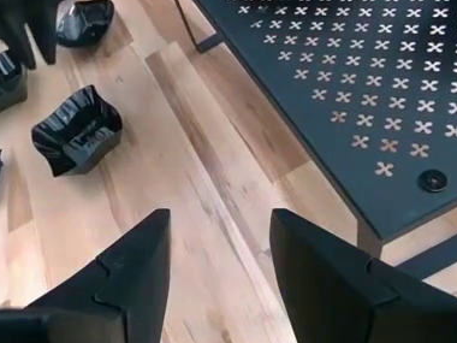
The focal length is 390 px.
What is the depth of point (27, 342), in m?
0.04
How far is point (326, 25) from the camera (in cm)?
20.7
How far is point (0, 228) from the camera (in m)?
0.41
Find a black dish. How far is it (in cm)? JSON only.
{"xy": [76, 136], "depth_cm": 42.6}
